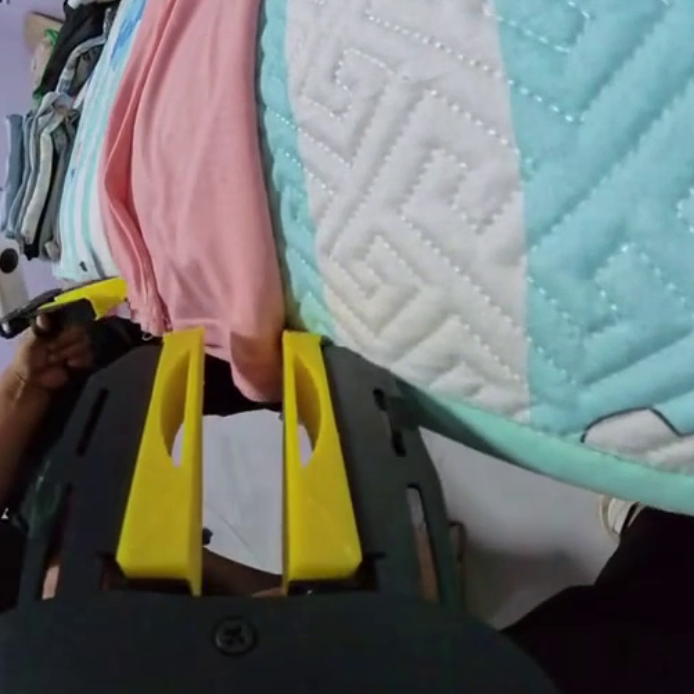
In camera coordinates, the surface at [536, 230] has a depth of 6.6 cm.
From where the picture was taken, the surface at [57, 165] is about 55.6 cm away.
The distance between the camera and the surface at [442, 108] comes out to 7.1 cm.
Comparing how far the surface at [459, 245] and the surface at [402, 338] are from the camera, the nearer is the surface at [459, 245].
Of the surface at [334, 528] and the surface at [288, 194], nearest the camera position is the surface at [334, 528].
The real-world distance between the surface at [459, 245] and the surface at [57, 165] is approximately 80.7 cm.
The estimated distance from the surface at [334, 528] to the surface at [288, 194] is 9.6 cm.
